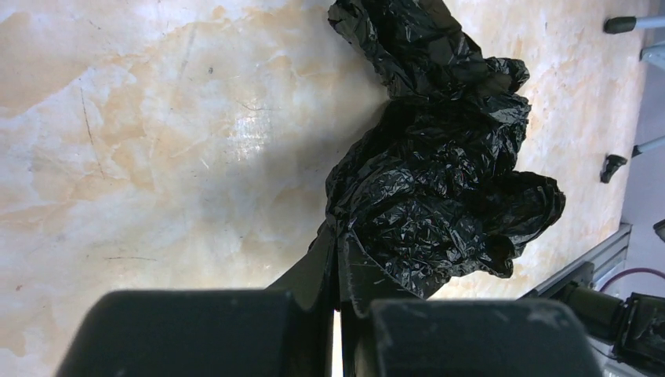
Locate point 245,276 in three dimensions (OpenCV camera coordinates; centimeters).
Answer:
(-5.1, 4.8, 18.4)

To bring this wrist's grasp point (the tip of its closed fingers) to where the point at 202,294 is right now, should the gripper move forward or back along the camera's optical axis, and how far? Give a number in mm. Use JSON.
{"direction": "back", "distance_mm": 115}

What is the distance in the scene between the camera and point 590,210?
50.3 cm

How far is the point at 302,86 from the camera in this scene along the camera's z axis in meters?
0.185

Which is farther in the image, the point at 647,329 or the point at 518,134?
the point at 647,329

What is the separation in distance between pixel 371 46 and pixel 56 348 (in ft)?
0.637

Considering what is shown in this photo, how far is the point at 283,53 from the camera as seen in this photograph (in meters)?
0.176

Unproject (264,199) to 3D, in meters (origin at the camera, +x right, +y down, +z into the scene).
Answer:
(-0.040, 0.006, 0.183)

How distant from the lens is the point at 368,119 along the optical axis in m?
0.217

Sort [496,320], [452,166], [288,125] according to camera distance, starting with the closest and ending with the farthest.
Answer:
[496,320] < [452,166] < [288,125]

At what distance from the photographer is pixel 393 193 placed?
0.146 meters

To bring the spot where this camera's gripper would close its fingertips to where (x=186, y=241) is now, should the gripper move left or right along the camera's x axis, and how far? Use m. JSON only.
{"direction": "left", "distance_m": 0.073}

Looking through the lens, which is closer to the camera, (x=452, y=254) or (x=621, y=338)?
(x=452, y=254)

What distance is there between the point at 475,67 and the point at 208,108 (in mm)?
131

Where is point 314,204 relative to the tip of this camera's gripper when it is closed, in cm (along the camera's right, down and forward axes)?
(-1.4, -1.0, 5.4)

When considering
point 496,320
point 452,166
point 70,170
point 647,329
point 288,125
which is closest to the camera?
point 496,320

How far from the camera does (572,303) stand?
450 mm

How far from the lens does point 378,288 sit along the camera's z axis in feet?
0.265

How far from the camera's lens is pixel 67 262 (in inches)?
5.34

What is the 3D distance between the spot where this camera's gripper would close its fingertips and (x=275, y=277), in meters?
0.067

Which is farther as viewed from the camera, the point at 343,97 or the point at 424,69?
the point at 343,97

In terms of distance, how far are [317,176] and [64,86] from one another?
4.82 inches

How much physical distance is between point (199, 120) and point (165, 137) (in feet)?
0.056

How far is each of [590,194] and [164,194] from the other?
1.854 feet

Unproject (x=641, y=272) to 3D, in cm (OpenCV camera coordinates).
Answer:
(60.0, 16.5, 66.2)

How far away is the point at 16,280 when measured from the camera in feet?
0.418

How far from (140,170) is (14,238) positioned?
0.160 feet
